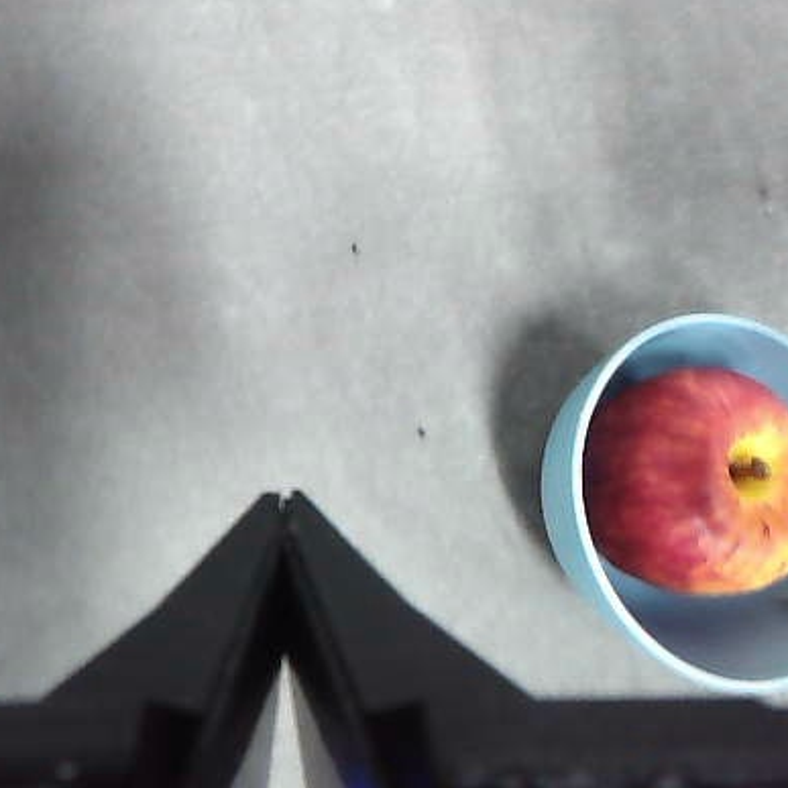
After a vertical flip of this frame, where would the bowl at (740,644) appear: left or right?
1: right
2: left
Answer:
1
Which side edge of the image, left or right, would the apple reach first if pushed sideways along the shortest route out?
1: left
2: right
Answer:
2
